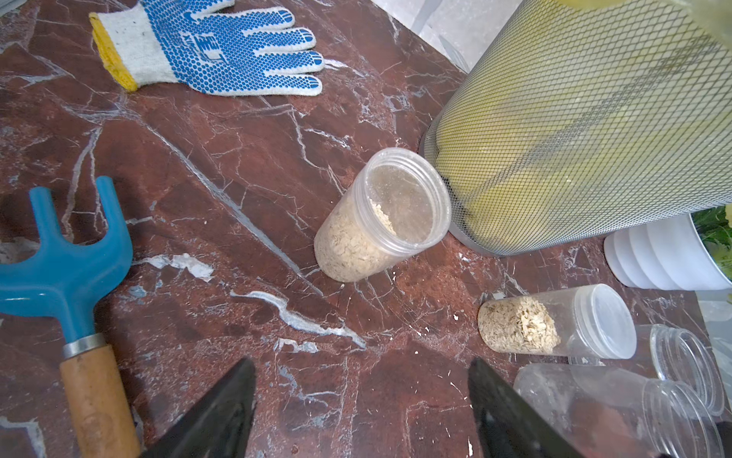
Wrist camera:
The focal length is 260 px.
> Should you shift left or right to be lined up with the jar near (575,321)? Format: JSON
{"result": "right"}
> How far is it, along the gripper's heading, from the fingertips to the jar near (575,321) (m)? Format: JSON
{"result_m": 0.093}
